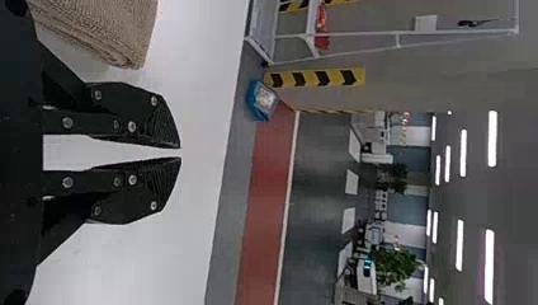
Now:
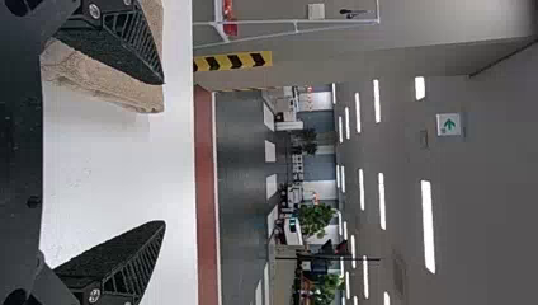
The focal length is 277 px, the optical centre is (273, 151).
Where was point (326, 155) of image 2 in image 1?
[417, 197]
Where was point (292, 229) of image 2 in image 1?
[366, 273]
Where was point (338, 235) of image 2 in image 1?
[421, 293]
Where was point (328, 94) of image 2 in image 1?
[426, 130]
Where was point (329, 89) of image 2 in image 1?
[428, 124]
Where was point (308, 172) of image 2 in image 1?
[393, 212]
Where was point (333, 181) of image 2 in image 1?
[422, 227]
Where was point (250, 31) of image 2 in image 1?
[344, 45]
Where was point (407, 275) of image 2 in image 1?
out of view
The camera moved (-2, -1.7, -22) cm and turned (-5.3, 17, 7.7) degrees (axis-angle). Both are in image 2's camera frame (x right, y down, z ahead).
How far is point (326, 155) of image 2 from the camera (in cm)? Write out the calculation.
In image 1: (417, 197)
Lens distortion: small
With the camera's turn undone = (417, 197) rotated by (5.3, -17, -7.7) degrees = (326, 155)
Disparity in x = 326 - 326 = 0 px, too small to triangulate
Depth by eye ~ 980.0 cm
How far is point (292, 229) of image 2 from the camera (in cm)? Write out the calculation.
In image 1: (366, 273)
Lens distortion: small
With the camera's turn undone = (366, 273) rotated by (5.3, -17, -7.7) degrees = (291, 231)
Disparity in y = 231 - 229 = 2 px, too small to triangulate
Depth by eye ~ 733.0 cm
